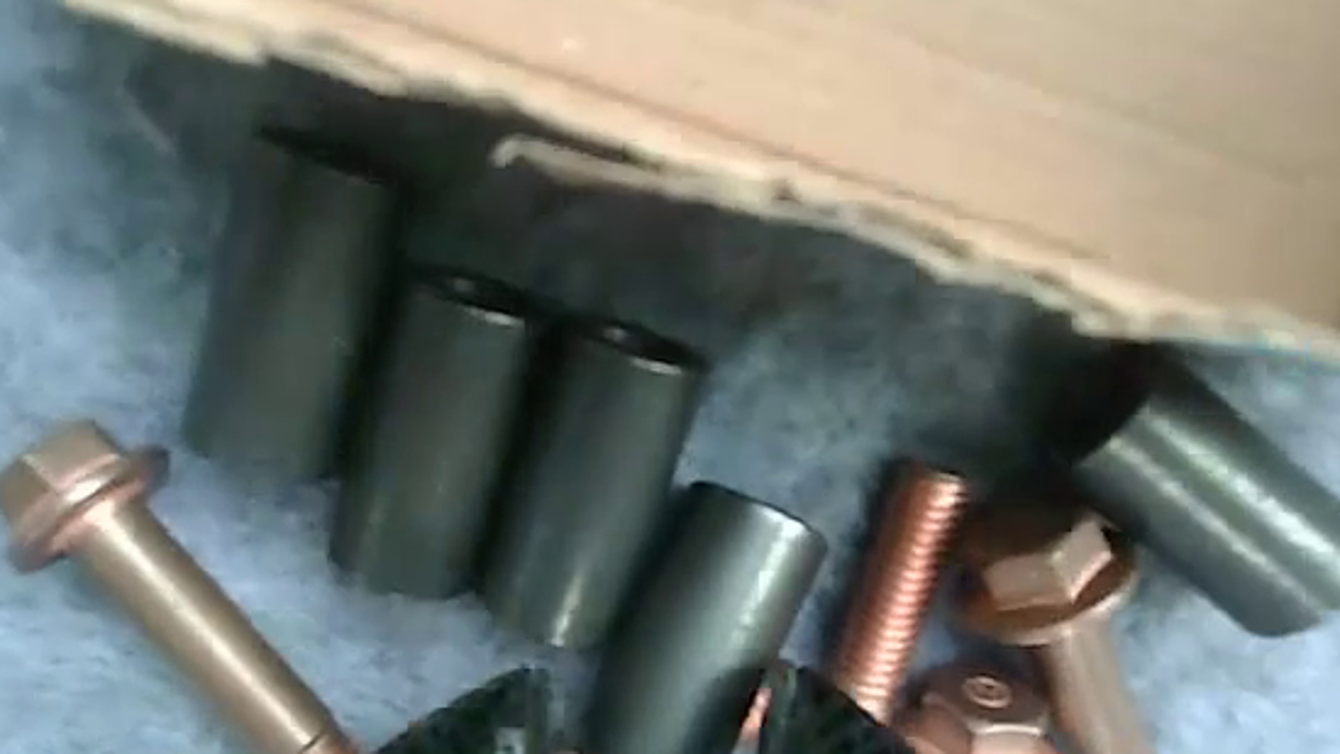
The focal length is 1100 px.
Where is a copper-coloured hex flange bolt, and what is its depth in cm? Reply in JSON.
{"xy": [74, 494], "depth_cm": 12.1}
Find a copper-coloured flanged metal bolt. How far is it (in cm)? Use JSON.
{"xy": [975, 725], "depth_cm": 12.7}
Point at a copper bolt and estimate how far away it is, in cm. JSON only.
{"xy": [926, 503], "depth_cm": 12.7}
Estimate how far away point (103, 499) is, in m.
0.122
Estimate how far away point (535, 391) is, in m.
0.120
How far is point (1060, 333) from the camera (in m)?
0.127
